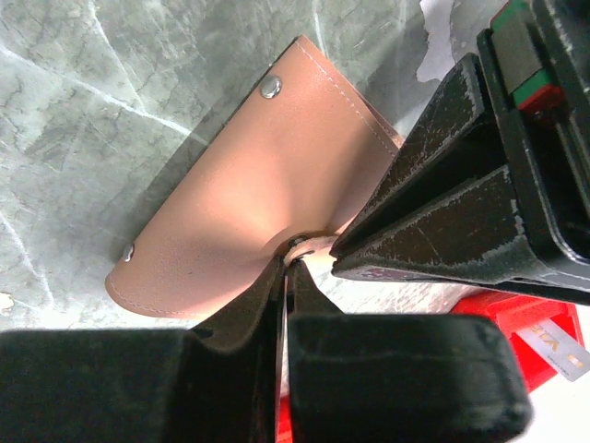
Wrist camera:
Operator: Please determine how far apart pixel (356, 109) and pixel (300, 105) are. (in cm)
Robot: Between pixel (356, 109) and pixel (300, 105), the distance is 2 centimetres.
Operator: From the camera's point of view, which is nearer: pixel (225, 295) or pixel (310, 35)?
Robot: From the camera's viewpoint, the closer of pixel (225, 295) and pixel (310, 35) is pixel (310, 35).
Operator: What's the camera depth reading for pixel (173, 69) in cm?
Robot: The photo places pixel (173, 69) at a depth of 10 centimetres.
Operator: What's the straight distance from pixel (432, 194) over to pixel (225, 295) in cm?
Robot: The distance from pixel (432, 194) to pixel (225, 295) is 9 centimetres.
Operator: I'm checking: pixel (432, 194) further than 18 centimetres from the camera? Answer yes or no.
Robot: No
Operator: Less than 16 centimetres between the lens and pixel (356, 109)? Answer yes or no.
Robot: Yes
